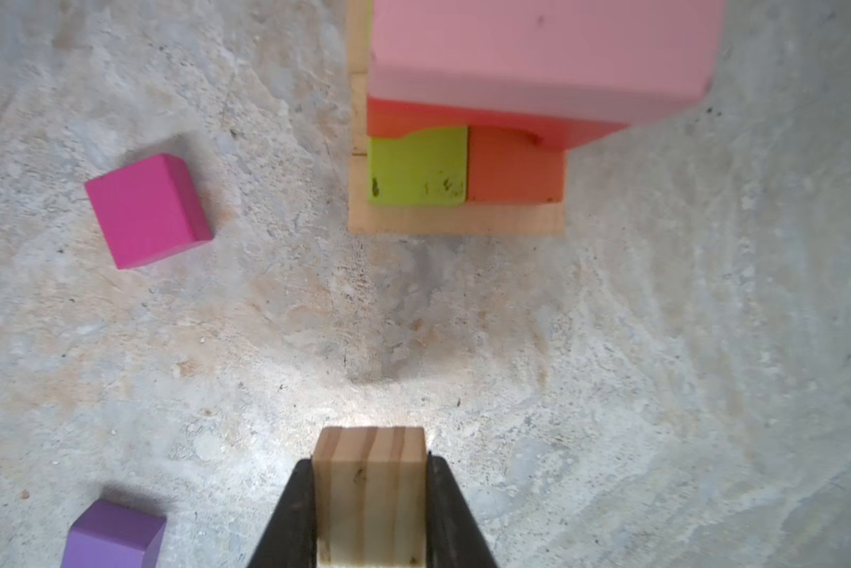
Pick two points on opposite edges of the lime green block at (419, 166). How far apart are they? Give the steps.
Actual size ≈ 3.0 cm
Endpoints: (368, 166), (466, 166)
Apparent size = 466 − 368 = 98 px
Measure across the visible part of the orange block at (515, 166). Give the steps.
Actual size ≈ 2.9 cm
Endpoints: (468, 164), (565, 169)
Apparent size = √((565 − 468)² + (169 − 164)²) = 97 px
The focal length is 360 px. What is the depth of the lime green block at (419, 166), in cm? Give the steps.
Depth = focal length × actual size / apparent size = 360 × 3.0 / 98 = 11.0 cm
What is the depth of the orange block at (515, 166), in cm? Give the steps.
Depth = focal length × actual size / apparent size = 360 × 2.9 / 97 = 10.8 cm
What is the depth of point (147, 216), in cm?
12.3
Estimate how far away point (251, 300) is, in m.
0.142
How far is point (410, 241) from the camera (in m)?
0.140
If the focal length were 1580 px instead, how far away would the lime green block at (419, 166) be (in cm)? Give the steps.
Depth = focal length × actual size / apparent size = 1580 × 3.0 / 98 = 48.4 cm
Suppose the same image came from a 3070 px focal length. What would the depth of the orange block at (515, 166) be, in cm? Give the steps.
Depth = focal length × actual size / apparent size = 3070 × 2.9 / 97 = 91.8 cm
